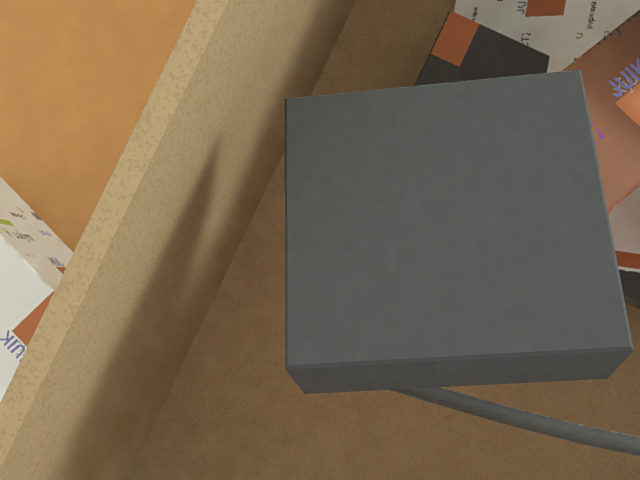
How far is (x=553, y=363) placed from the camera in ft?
0.607

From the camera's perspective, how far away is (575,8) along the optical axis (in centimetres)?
34.2

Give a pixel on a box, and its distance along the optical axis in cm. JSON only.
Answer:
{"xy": [448, 238], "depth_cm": 19.1}

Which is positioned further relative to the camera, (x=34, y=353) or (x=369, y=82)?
(x=369, y=82)

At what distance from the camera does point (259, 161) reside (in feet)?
1.061

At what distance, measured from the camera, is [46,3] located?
0.396 meters

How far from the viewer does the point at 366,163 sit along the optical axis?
0.203 m

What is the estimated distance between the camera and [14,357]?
305 mm

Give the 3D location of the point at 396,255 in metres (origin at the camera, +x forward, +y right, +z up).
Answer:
(0.191, 0.019, -0.004)

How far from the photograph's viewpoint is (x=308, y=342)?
18.6cm

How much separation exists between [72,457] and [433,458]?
0.665 feet

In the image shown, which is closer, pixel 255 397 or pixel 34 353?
pixel 34 353

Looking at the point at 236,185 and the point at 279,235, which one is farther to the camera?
the point at 279,235

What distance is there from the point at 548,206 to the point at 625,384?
22.8cm

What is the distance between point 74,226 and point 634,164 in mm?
271

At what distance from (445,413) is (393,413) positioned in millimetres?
26

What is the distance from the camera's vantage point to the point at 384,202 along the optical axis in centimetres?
19.8

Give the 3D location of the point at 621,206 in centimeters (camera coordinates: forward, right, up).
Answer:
(32.2, 12.8, 1.4)
